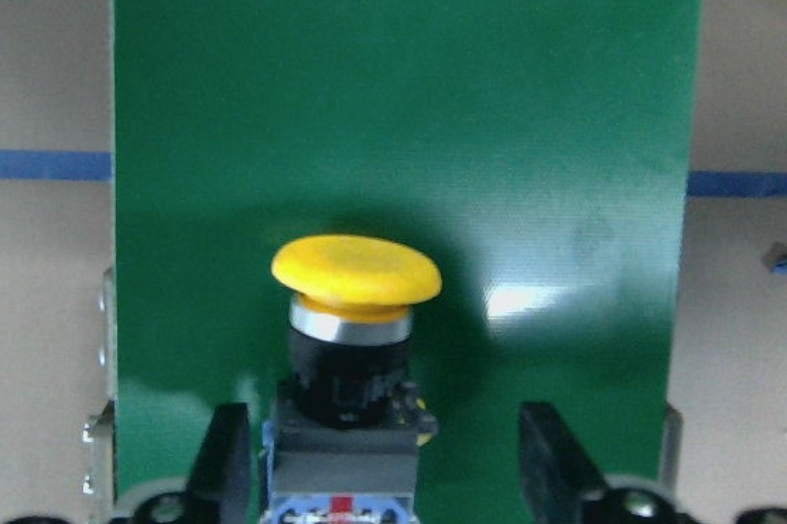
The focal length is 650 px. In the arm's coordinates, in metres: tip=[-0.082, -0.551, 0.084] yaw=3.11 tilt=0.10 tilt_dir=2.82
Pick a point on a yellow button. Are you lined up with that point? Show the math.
Yellow button: pixel (358, 278)
Going straight down, the gripper lands at: (389, 427)
Gap right in the image ~ -0.008 m
Gap up in the image ~ 0.040 m
Image right, in the arm's axes = (cos(yaw), sin(yaw)) = (cos(3.11), sin(3.11)) = (-1.000, 0.032)
Image up, in the arm's axes = (-sin(yaw), cos(yaw)) = (-0.032, -1.000)
Move = gap right * image right + gap up * image up = -0.008 * (-1.000, 0.032) + 0.040 * (-0.032, -1.000) = (0.007, -0.040) m
Goal = tip + move = (-0.082, -0.551) + (0.007, -0.040) = (-0.075, -0.591) m
Length of the move = sqrt(0.007**2 + (-0.040)**2) = 0.041 m
Lined up (within 0.02 m)? 0.041 >= 0.02, so no
